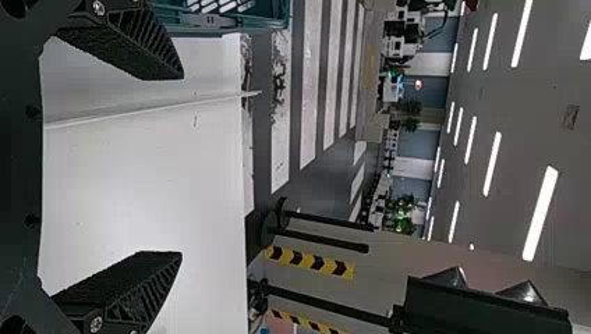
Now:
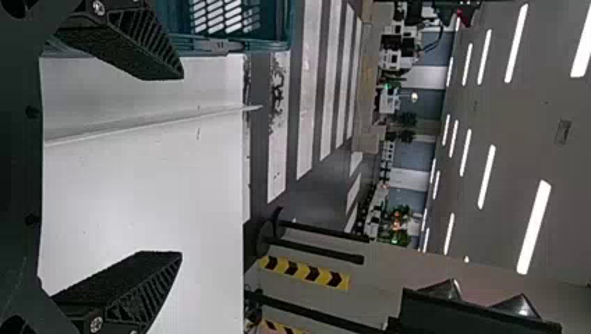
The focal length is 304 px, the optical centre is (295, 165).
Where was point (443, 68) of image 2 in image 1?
[448, 55]
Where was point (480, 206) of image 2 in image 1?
[485, 194]
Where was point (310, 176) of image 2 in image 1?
[313, 165]
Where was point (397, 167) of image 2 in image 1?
[402, 156]
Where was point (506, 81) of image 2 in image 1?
[513, 66]
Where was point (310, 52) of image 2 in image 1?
[311, 39]
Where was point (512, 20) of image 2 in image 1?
[519, 2]
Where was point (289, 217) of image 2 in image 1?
[293, 207]
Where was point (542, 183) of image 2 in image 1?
[549, 169]
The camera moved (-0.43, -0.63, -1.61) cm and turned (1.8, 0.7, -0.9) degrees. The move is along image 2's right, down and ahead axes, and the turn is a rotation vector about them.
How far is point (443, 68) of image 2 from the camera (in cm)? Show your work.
In image 1: (448, 55)
Lens distortion: small
Without the rotation = (448, 55) rotated by (-1.8, -0.7, 0.9) degrees = (443, 69)
Disparity in y = 69 - 68 = 1 px, too small to triangulate
Estimated depth: about 1299.4 cm
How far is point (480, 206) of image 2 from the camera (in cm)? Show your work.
In image 1: (485, 194)
Lens distortion: small
Without the rotation = (485, 194) rotated by (-1.8, -0.7, 0.9) degrees = (480, 206)
Disparity in x = 480 - 480 = 0 px, too small to triangulate
Estimated depth: about 586.2 cm
